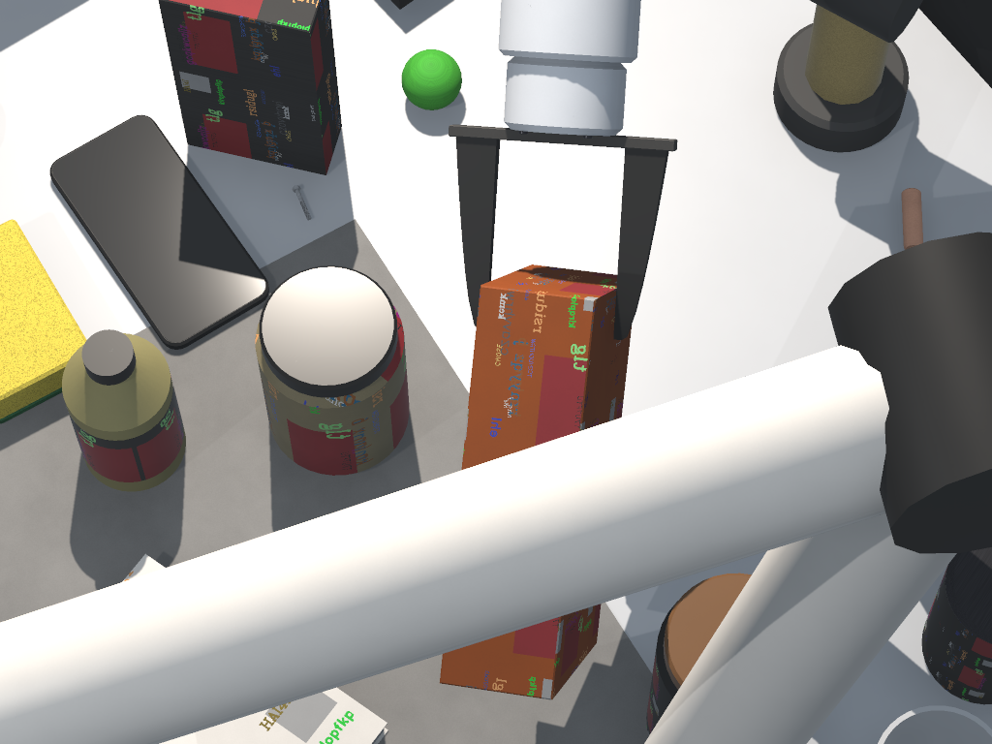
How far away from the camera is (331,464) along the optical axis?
174.7cm

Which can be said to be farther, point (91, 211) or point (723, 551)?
point (91, 211)

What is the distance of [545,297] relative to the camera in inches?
56.60

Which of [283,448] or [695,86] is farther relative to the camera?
[695,86]

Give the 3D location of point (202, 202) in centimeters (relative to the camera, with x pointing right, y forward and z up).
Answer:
(-18.9, 184.1, 10.9)

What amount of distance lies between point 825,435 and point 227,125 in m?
0.893

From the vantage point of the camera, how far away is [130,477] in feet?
5.721

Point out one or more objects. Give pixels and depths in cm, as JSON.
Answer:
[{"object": "ball", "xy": [431, 79], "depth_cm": 184.8}, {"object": "phone", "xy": [159, 232], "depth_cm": 183.2}]

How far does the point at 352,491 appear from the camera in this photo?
1.765 m

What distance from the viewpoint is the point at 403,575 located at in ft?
3.407

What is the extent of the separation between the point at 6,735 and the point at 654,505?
0.859 ft

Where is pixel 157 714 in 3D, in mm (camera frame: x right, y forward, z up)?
(-127, 1065, -128)

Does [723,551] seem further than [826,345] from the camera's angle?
No

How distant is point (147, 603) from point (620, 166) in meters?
0.854

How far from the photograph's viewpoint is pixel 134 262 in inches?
71.78

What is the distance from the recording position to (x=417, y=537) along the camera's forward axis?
3.413ft

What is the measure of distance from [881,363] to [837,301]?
1.43 inches

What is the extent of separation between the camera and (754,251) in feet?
6.025
